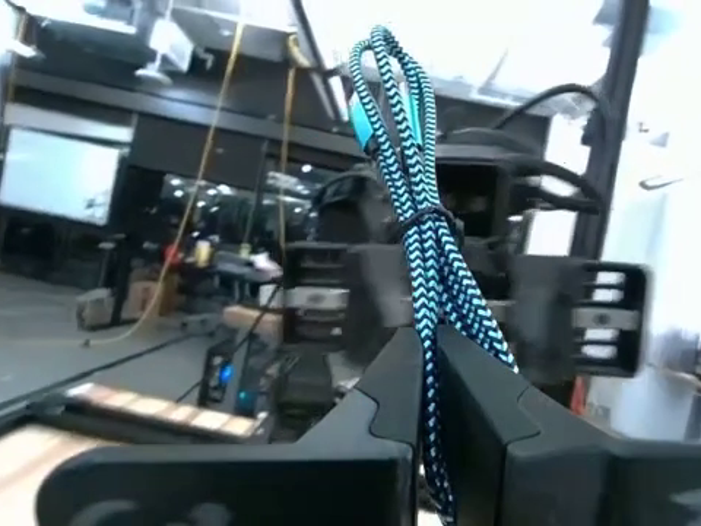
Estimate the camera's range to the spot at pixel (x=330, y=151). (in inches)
I'd estimate 187.9 inches.
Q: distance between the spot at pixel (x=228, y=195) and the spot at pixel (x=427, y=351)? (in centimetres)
approx 484.7 centimetres
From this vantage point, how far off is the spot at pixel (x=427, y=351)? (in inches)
The depth is 3.7 inches.
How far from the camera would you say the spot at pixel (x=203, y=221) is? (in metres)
Close to 4.724 metres.
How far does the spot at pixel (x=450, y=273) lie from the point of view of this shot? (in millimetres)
Roughly 109 millimetres from the viewpoint.
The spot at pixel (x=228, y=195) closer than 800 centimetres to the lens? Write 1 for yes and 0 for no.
1
